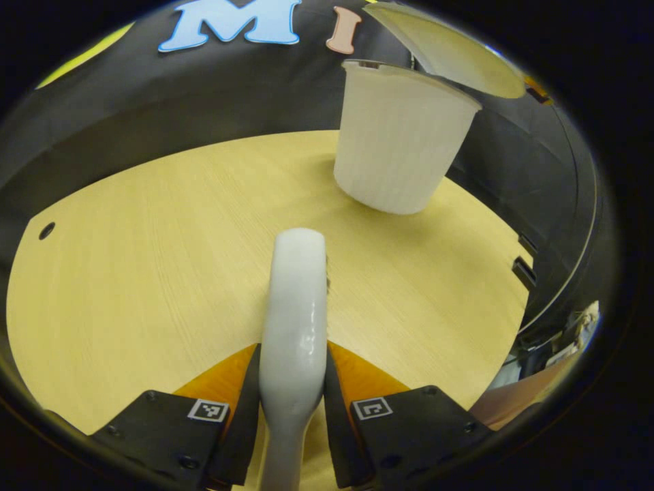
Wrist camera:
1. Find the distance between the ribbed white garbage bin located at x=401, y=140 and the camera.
About 0.246 m from the camera.
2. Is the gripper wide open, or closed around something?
Closed around something
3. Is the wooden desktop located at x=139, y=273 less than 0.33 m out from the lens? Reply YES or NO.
YES
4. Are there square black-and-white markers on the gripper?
Yes, there is a square black-and-white marker on each side of the gripper.
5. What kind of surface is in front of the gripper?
It is a light, wood-grain tabletop.
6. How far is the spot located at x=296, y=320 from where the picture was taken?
I'd say 0.117 m.
